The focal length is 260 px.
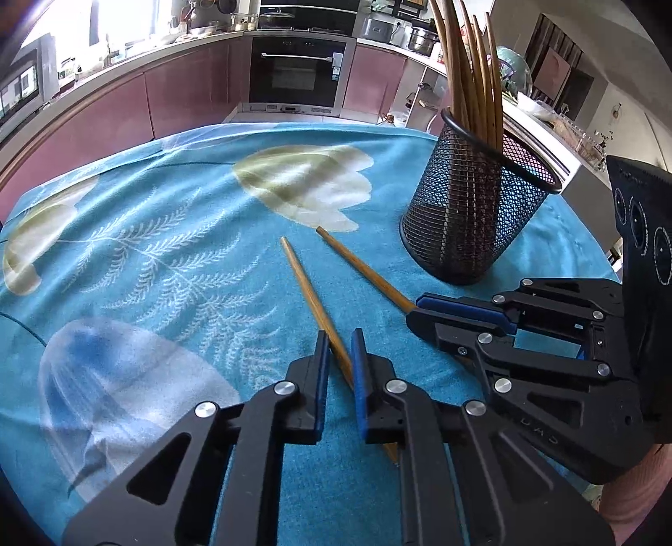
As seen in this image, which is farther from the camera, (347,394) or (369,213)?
(369,213)

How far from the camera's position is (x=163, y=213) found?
0.157 m

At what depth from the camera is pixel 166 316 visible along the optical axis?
4.63 inches

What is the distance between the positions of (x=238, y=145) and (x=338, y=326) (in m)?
0.197

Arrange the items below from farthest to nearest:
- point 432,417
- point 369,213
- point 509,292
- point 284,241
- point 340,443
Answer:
point 369,213, point 284,241, point 509,292, point 340,443, point 432,417

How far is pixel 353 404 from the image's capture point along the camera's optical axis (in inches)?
4.48

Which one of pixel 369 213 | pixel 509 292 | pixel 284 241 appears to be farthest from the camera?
pixel 369 213

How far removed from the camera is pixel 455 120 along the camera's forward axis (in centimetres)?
11.1

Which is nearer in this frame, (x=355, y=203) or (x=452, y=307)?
(x=452, y=307)

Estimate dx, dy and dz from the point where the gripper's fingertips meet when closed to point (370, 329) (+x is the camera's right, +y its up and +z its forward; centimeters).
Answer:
(1.8, 0.3, 0.9)

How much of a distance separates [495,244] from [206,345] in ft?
0.582

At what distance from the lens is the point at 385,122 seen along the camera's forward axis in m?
1.445

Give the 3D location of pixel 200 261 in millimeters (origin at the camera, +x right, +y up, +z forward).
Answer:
(-85, 6, 144)

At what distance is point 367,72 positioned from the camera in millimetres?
1650

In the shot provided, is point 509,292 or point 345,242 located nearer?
point 509,292

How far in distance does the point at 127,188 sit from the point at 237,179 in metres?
0.108

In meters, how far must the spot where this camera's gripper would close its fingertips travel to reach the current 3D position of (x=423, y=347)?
0.050

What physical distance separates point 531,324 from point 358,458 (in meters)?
0.114

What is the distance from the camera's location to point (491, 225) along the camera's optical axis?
0.130 metres

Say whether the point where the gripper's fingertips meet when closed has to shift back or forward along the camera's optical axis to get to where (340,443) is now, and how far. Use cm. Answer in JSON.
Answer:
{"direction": "back", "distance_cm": 2.9}

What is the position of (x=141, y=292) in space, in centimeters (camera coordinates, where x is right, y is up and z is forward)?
(-11.8, -1.3, 12.3)

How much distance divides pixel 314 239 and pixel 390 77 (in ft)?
7.403

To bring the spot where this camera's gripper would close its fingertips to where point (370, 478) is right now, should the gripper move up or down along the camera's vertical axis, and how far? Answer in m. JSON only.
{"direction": "down", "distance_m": 0.062}

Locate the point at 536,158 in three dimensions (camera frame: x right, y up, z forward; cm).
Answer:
(14.3, 8.2, 13.2)

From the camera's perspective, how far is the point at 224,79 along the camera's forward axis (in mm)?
1310

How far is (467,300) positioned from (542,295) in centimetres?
5.0

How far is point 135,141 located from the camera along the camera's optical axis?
61.7 cm
